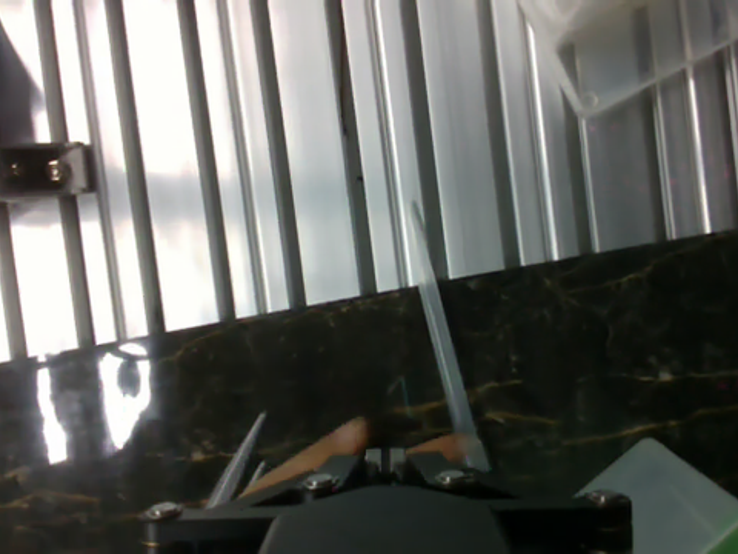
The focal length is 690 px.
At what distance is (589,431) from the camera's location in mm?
370

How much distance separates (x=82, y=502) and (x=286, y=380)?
0.13 meters

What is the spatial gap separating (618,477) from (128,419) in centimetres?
26.5

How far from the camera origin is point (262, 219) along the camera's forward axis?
0.38m

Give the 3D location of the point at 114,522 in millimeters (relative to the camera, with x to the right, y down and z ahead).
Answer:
(-141, 136, 397)

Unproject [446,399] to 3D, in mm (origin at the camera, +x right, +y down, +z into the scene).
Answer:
(42, 66, 376)

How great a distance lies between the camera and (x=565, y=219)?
367mm

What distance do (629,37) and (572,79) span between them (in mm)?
36

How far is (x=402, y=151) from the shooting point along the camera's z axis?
0.38 metres

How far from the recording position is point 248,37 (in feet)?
1.25

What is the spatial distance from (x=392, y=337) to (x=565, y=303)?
0.09m

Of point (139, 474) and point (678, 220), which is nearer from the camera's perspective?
point (678, 220)

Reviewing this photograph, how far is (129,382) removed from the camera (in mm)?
393

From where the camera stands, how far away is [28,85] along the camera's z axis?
0.39 m

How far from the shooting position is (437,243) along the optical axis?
37.4 cm

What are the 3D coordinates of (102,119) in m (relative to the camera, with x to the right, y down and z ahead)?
(-0.147, -0.087, 0.390)

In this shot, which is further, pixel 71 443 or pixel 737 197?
pixel 71 443

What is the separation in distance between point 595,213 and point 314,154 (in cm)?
15.5

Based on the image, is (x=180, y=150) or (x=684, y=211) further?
(x=180, y=150)

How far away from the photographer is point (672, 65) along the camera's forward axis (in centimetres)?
35.8

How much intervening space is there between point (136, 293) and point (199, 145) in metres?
0.09
